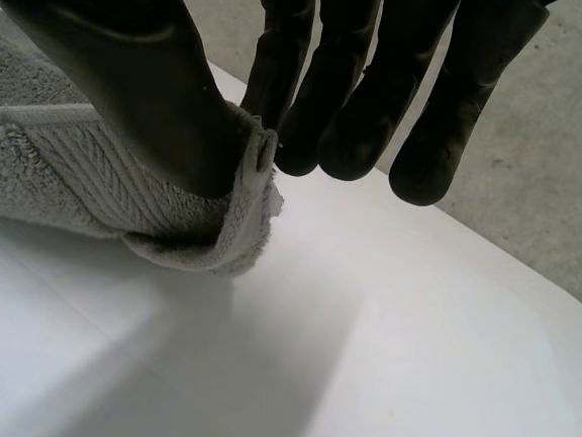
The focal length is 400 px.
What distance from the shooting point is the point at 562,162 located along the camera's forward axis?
1.831ft

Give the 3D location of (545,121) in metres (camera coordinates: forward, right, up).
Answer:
(0.552, 0.360, 0.137)

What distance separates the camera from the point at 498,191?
1.972ft

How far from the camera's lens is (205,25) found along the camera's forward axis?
699 mm

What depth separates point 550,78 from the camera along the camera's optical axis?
1.751 feet

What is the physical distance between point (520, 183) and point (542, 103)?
0.382 feet

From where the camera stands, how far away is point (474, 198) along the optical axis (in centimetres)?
61.7

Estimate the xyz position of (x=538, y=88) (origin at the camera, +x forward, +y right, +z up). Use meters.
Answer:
(0.543, 0.345, 0.181)

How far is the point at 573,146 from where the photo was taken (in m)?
0.547

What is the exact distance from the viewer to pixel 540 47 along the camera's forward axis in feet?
1.731

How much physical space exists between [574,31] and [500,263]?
32.3 centimetres

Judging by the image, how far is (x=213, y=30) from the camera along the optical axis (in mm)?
696

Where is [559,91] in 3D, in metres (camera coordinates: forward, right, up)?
(0.535, 0.370, 0.175)

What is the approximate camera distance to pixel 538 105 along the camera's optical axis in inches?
21.61
